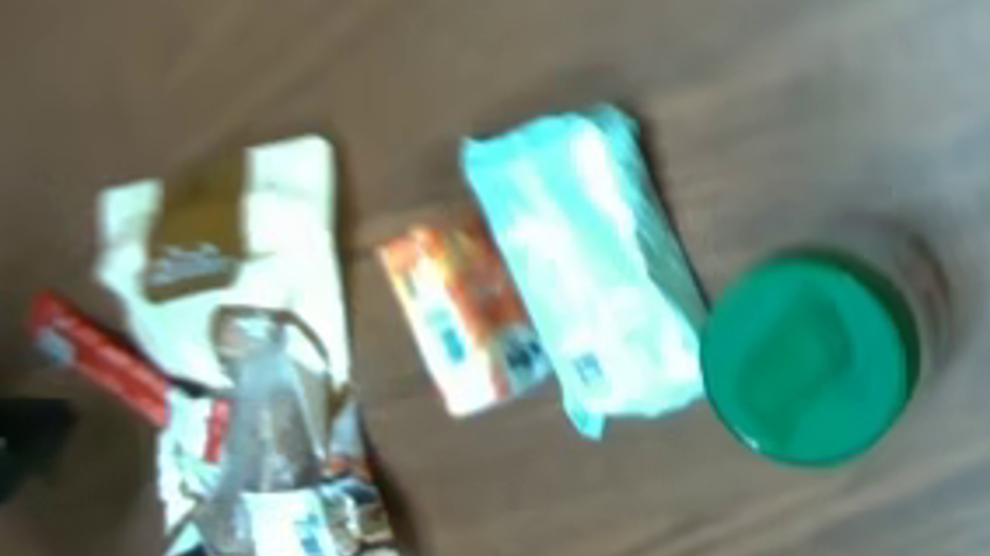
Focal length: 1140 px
Quick check: width of the green lid? (Unit: centimeters) No need to be exact.
7
What's the camera's distance to the green lid? (Unit: centimeters) No need to be exact.
34
